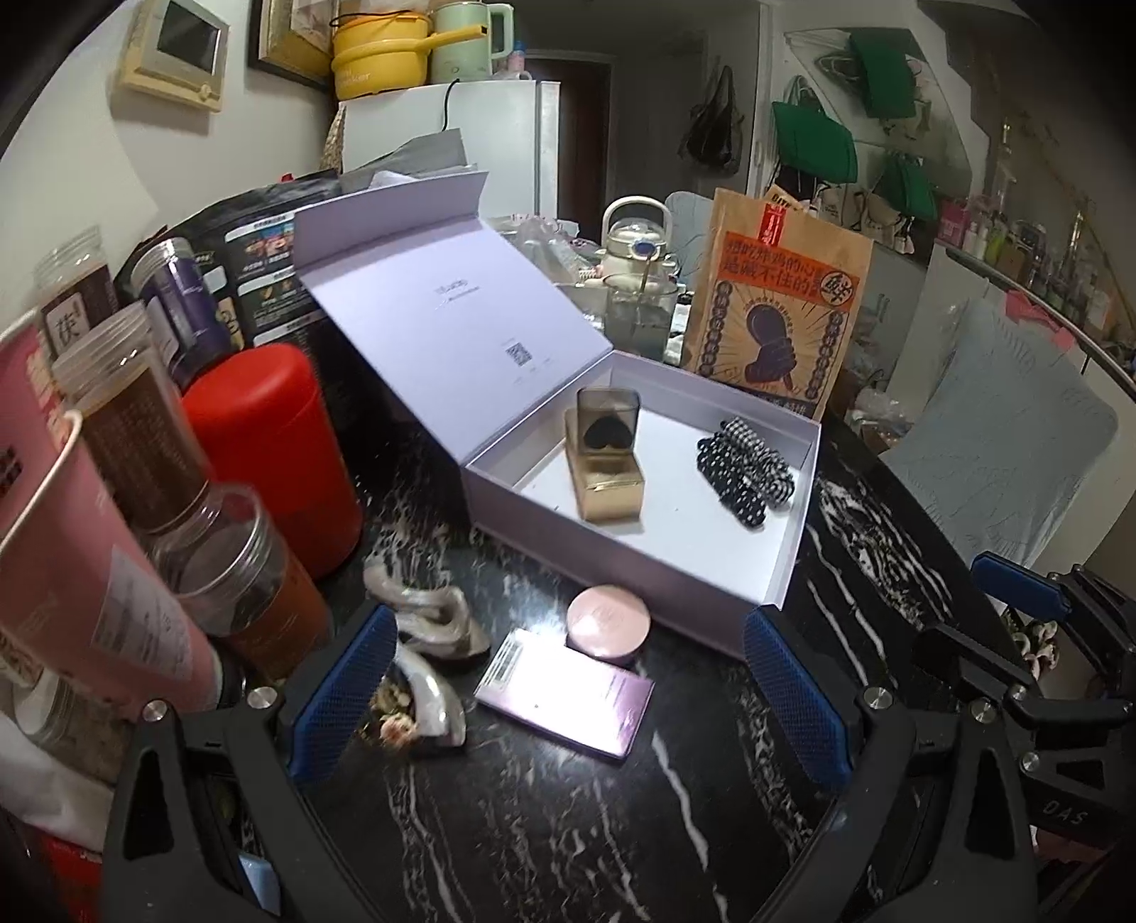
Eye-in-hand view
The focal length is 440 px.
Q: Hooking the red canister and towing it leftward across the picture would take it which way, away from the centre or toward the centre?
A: away from the centre
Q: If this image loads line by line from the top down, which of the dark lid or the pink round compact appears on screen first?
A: the dark lid
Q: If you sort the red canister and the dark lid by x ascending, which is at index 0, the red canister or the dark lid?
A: the red canister
